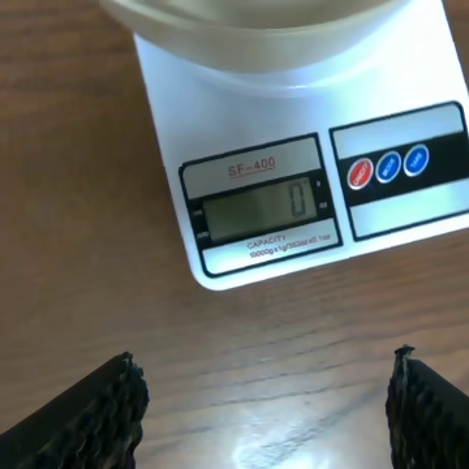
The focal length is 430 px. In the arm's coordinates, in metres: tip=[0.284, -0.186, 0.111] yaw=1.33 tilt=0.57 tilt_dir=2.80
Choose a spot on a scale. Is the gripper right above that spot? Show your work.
Scale: at (322, 156)
Where the gripper would land: (250, 327)
Gap right in the image: about 0.031 m
Gap up in the image: about 0.082 m
Image right, in the arm's axes = (cos(yaw), sin(yaw)) = (cos(1.33), sin(1.33)) = (0.238, 0.971)
Image up, in the arm's axes = (-sin(yaw), cos(yaw)) = (-0.971, 0.238)
Move = gap right * image right + gap up * image up = 0.031 * (0.238, 0.971) + 0.082 * (-0.971, 0.238) = (-0.072, 0.050) m
Goal = tip + move = (0.284, -0.186) + (-0.072, 0.050) = (0.212, -0.136) m
Length of the move = sqrt((-0.072)^2 + 0.050^2) = 0.088 m
Lined up (within 0.02 m)? 0.088 >= 0.02, so no
